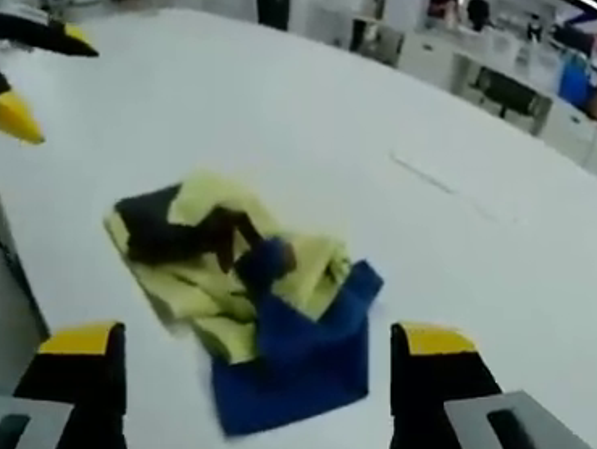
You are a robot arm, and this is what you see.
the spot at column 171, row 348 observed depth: 10.8 in
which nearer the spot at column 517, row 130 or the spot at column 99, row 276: the spot at column 99, row 276
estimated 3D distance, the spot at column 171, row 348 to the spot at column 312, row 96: 25.6 in
